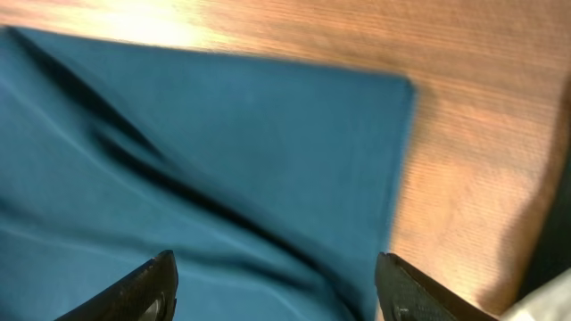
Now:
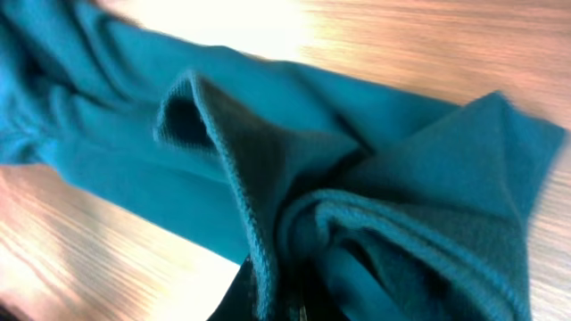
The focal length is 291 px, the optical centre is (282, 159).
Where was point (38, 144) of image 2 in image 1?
out of view
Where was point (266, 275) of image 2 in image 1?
moved
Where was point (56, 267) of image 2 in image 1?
out of view
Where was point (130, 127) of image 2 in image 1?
out of view
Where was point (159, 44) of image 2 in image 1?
out of view
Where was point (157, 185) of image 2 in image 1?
out of view
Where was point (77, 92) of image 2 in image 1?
out of view
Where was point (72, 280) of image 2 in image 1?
out of view
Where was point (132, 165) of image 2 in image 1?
out of view
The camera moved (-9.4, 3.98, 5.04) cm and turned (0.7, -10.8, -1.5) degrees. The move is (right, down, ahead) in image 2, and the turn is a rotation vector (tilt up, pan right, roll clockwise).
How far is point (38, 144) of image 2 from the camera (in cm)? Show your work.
Same point in image 1: out of view, so can't triangulate
Depth ≈ 28.3 cm
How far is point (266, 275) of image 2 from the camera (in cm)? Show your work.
Same point in image 1: it moved, so can't triangulate
Depth ≈ 7.4 cm
